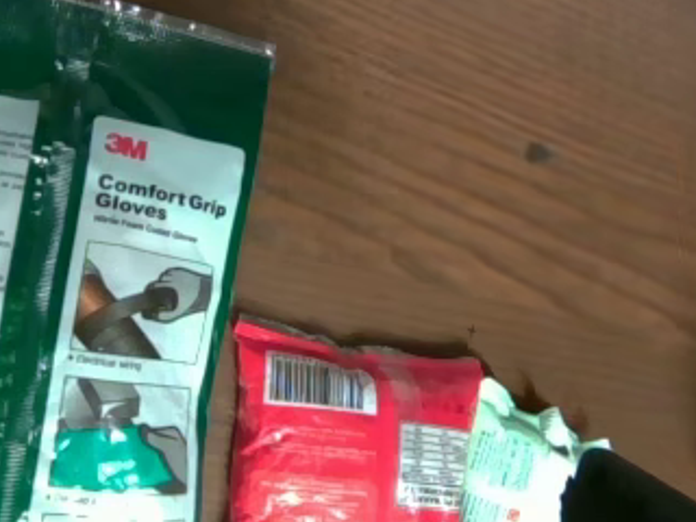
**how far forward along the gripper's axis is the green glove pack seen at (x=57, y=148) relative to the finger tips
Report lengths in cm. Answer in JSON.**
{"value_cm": 16.9}

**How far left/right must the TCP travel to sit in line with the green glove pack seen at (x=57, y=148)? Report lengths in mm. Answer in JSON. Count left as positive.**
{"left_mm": 73}

